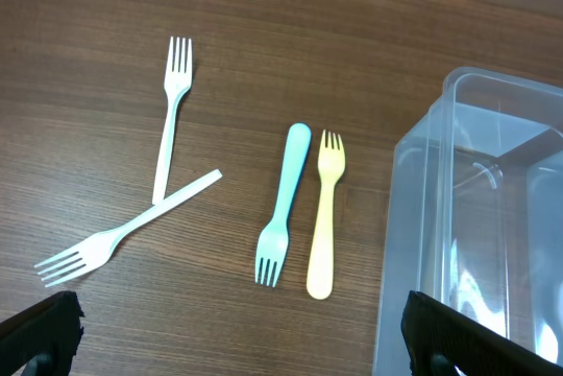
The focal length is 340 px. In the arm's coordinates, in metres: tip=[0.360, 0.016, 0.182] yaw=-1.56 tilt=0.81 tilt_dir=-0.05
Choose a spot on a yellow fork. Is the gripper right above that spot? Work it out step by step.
Yellow fork: at (332, 150)
Where the gripper would land: (225, 311)
Gap right in the image: about 0.097 m
Gap up in the image: about 0.146 m
Image right, in the arm's axes = (cos(yaw), sin(yaw)) = (cos(-1.56), sin(-1.56)) = (0.011, -1.000)
Image up, in the arm's axes = (-sin(yaw), cos(yaw)) = (1.000, 0.011)
Move = gap right * image right + gap up * image up = 0.097 * (0.011, -1.000) + 0.146 * (1.000, 0.011) = (0.147, -0.095) m
Target = tip + move = (0.360, 0.016) + (0.147, -0.095) = (0.507, -0.079) m
Length of the move = sqrt(0.147^2 + (-0.095)^2) = 0.175 m
Lined up (within 0.02 m)? 0.175 >= 0.02, so no
